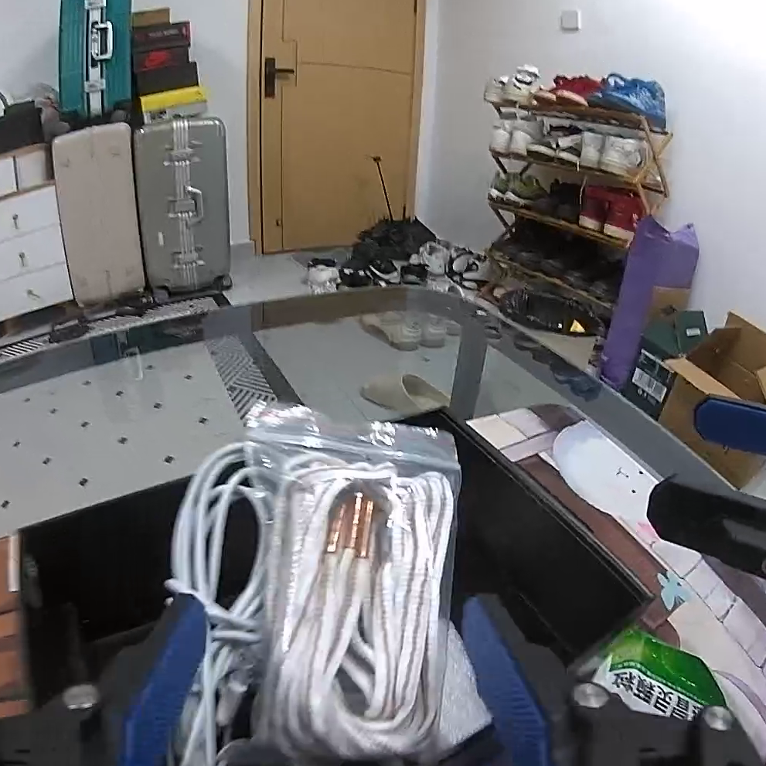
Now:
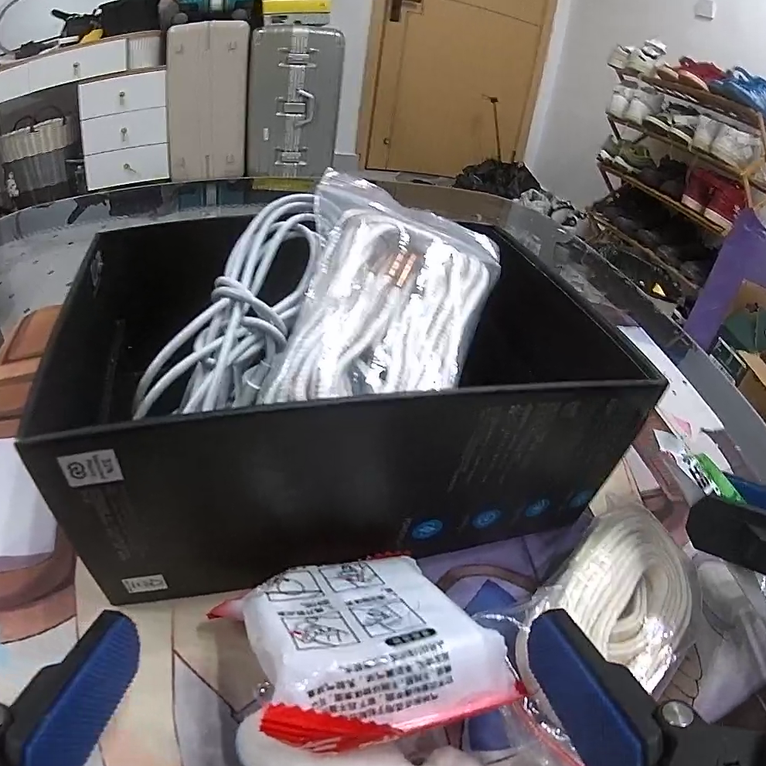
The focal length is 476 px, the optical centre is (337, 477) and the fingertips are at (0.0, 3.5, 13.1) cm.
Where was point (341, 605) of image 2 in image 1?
out of view
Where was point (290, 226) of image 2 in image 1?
[231, 490]
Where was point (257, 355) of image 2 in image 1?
[236, 663]
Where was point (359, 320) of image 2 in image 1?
[333, 619]
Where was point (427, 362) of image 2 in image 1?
[413, 648]
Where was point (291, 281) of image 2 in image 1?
[245, 555]
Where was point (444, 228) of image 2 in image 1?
[393, 442]
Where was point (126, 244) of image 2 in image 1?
[55, 540]
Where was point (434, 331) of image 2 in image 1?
[412, 606]
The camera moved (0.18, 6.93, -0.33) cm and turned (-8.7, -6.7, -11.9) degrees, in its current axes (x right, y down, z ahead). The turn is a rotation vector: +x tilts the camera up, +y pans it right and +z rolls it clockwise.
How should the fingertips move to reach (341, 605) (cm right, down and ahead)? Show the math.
In image 1: out of view, so can't triangulate
Depth by eye ≈ 11.2 cm
Right of the camera = (x − centre x) × depth / focal length = (341 − 337) × 11.2 / 476 = 0.1 cm
Down from the camera = (y − centre y) × depth / focal length = (605 − 477) × 11.2 / 476 = 3.0 cm
Offset = (right, down, depth) − fingertips = (0.1, 3.0, 11.2) − (0.0, 3.5, 13.1) = (0.1, -0.5, -1.9) cm
Between the fingers? yes
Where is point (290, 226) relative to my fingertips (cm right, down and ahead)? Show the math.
In image 1: (231, 490)
Lens distortion: too large to triangulate
Depth by eye ≈ 15.9 cm
Right of the camera ≈ -1.7 cm
Down from the camera ≈ -9.3 cm
Offset = (right, down, depth) − fingertips = (-1.7, -9.3, 15.9) − (0.0, 3.5, 13.1) = (-1.7, -12.8, 2.8) cm
Between the fingers? no
